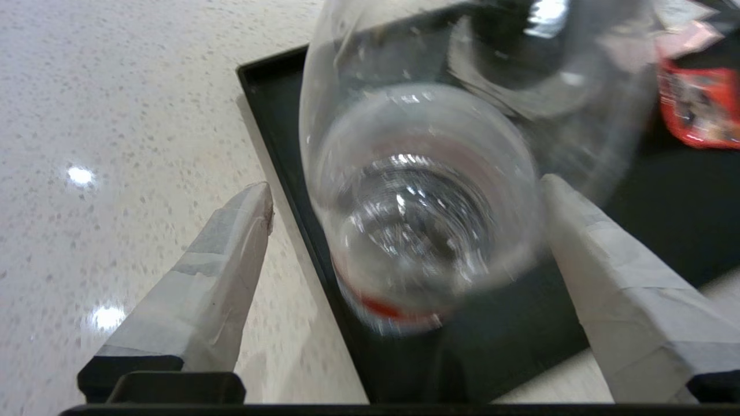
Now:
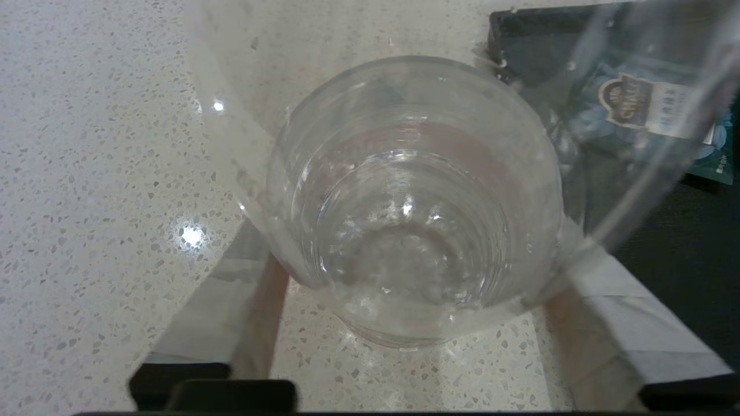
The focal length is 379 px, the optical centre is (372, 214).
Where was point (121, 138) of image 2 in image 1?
out of view
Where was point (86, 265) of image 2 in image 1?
out of view
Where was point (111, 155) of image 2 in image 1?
out of view
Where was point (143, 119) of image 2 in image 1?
out of view
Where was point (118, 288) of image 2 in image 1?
out of view
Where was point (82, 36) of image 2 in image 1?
out of view
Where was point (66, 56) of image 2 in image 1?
out of view
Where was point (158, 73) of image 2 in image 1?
out of view
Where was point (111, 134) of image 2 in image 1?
out of view
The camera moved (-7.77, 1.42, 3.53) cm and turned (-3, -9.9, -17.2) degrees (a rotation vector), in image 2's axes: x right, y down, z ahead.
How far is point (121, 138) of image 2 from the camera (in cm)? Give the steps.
Same point in image 1: out of view, so can't triangulate
Depth by eye ≈ 22.8 cm
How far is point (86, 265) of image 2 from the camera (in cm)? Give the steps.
Same point in image 1: out of view, so can't triangulate
Depth by eye ≈ 20.0 cm
